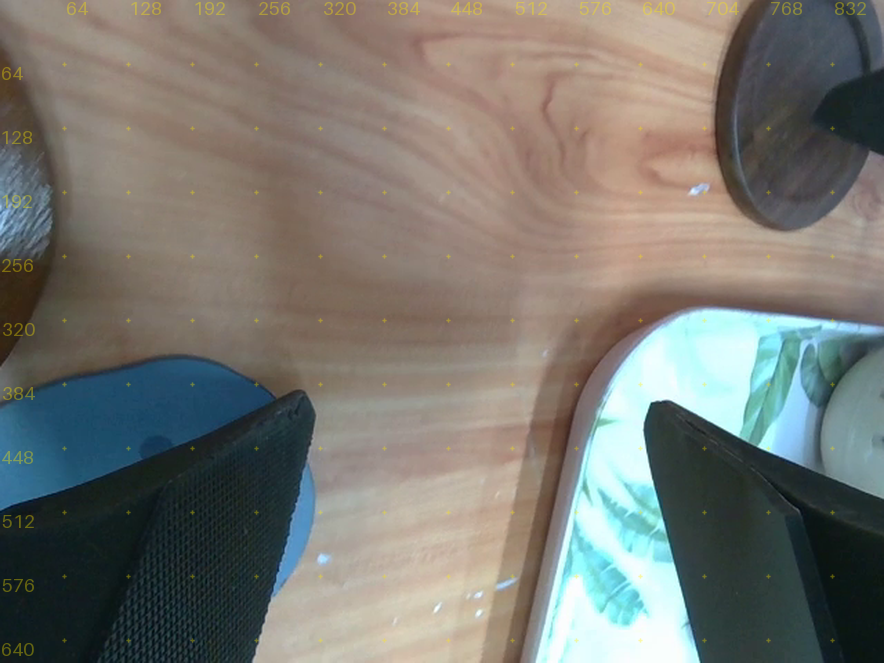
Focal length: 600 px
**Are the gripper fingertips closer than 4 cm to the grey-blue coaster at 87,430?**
No

